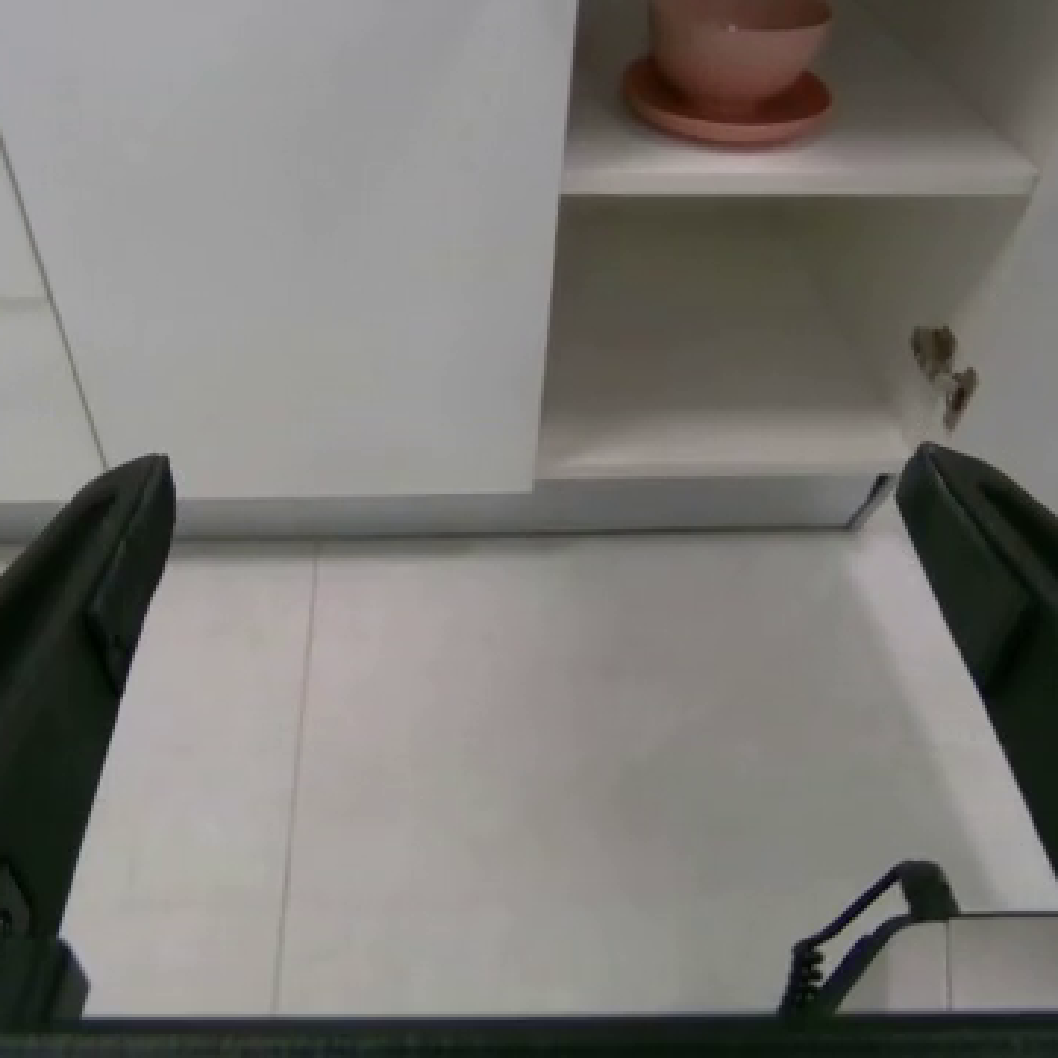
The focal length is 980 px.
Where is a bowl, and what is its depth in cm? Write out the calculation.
Position in the image: (736, 45)
Edge pixels: (656, 57), (815, 57)
Apparent size = 815 − 656 = 159 px
Physical size ≈ 12.3 cm
Depth = focal length × physical size / apparent size = 980 × 12.3 / 159 = 75.8 cm
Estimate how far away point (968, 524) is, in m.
0.12
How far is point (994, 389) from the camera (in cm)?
82.7
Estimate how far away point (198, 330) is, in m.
0.77
